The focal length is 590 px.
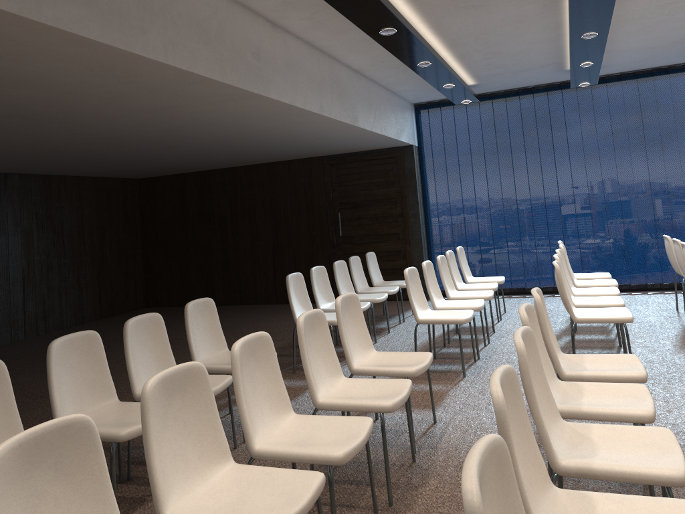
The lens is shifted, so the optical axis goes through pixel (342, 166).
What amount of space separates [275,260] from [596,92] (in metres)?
5.82

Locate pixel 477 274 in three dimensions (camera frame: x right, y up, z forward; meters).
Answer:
(2.10, -1.69, 9.14)

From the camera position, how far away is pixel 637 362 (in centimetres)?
331

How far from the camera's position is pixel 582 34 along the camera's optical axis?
18.0 feet

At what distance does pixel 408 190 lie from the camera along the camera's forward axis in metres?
9.38

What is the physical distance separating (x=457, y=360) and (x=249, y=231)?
565cm

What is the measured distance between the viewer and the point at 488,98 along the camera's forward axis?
363 inches

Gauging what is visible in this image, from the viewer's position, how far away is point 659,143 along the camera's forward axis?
8319mm

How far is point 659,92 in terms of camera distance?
8321 millimetres

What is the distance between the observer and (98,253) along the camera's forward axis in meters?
10.2

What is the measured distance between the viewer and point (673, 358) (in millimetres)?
4938

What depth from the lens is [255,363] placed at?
2783 mm

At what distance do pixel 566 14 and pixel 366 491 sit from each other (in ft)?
14.8

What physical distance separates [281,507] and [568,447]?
1.12 metres

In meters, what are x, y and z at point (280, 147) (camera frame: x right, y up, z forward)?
(-0.88, 0.27, 8.35)

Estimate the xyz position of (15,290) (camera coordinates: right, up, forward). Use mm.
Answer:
(-4796, -1811, 8586)

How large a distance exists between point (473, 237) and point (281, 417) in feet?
22.3

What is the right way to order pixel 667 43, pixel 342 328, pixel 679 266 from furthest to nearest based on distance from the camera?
pixel 667 43, pixel 679 266, pixel 342 328

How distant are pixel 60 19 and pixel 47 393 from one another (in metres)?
4.06

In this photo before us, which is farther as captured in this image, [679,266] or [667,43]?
[667,43]

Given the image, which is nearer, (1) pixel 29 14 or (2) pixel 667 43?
(1) pixel 29 14

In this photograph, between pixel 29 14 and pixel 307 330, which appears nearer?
pixel 29 14

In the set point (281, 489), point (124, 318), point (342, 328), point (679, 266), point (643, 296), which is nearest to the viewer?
point (281, 489)
